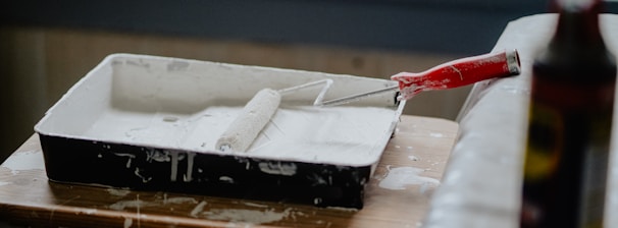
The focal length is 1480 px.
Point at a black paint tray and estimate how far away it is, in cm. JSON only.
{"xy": [191, 118], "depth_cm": 143.5}
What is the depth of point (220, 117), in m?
1.41
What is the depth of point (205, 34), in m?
1.75
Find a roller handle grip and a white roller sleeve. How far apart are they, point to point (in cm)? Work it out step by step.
Roller handle grip: at (459, 72), depth ≈ 130.8 cm
White roller sleeve: at (250, 121), depth ≈ 134.3 cm
Gap across the image ≈ 19.1 cm
Depth gap = 134.3 - 130.8 = 3.5 cm
Straight-line distance = √(gap across the image² + depth gap²) = √(19.1² + 3.5²) = 19.4 cm
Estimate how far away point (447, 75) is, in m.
1.32
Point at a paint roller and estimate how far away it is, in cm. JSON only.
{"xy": [405, 90], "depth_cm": 134.8}
